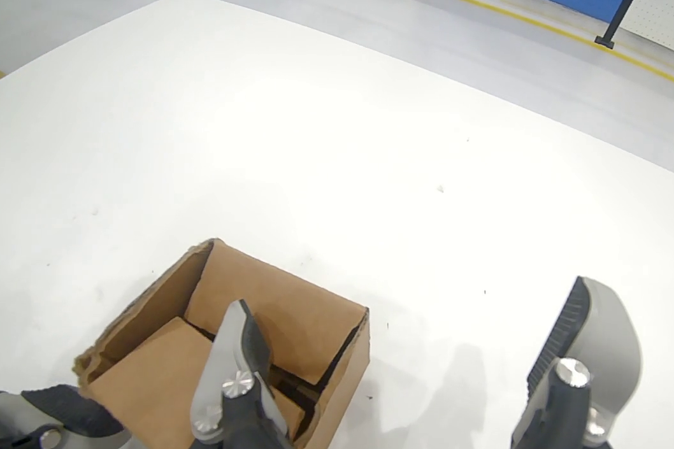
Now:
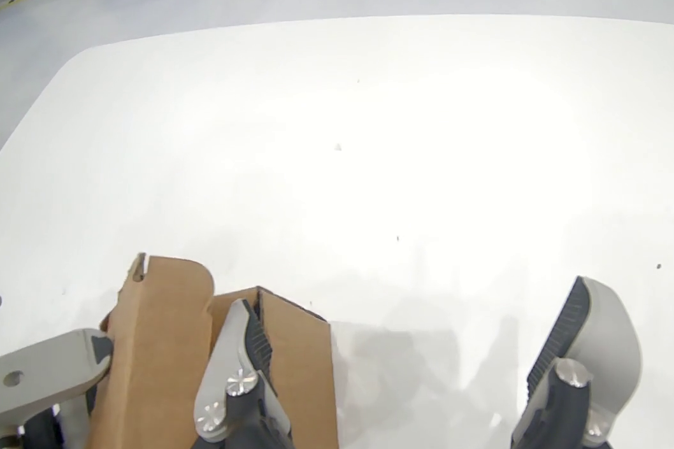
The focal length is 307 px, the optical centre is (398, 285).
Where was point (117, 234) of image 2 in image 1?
[183, 175]
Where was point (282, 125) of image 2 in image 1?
[389, 146]
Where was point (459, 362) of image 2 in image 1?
hidden
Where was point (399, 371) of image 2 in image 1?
[468, 422]
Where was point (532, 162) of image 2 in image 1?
[609, 267]
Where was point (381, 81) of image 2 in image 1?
[487, 147]
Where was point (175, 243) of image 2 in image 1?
[250, 210]
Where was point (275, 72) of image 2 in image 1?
[390, 98]
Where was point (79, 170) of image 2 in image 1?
[157, 96]
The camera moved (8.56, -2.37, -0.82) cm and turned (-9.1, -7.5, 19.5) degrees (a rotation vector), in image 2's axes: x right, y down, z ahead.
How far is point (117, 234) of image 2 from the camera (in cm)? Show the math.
Same point in image 1: (183, 175)
Lens distortion: too large to triangulate
Estimated depth: about 26.6 cm
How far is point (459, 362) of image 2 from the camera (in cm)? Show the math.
Same point in image 1: hidden, so can't triangulate
Estimated depth: about 19.2 cm
